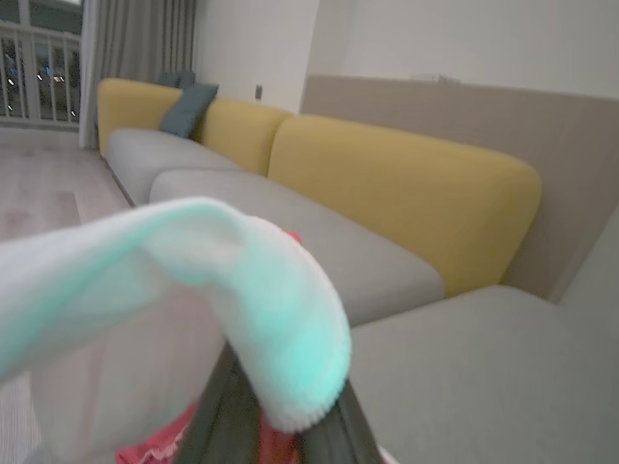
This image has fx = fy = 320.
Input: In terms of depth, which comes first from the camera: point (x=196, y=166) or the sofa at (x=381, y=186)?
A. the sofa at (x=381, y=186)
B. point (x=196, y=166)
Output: A.
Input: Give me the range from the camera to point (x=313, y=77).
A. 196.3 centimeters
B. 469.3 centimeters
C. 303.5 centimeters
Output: A.
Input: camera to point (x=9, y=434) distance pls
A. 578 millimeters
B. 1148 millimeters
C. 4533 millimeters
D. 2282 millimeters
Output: A.
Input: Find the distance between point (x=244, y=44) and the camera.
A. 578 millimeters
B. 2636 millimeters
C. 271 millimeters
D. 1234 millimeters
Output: B.
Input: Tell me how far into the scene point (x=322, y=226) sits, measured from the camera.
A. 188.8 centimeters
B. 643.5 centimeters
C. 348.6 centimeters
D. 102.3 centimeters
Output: D.
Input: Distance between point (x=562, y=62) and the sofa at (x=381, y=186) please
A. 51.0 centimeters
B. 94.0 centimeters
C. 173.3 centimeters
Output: B.
